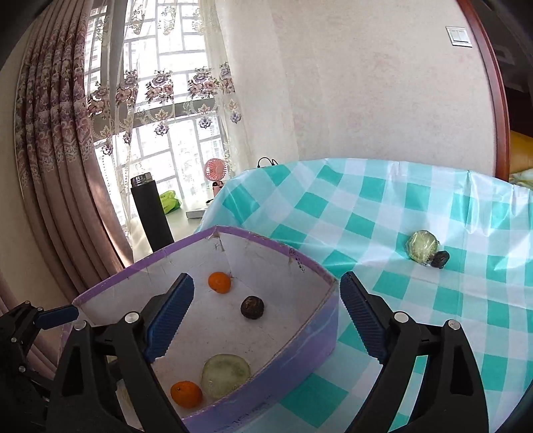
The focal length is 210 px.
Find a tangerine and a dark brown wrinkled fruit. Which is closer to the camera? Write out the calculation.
Tangerine: at (219, 281), depth ≈ 34.6 cm
Dark brown wrinkled fruit: at (252, 307), depth ≈ 28.6 cm
Depths: 28.6 < 34.6
Closer to the camera: dark brown wrinkled fruit
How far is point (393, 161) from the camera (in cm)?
39.6
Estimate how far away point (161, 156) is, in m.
1.06
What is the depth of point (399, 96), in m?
0.56
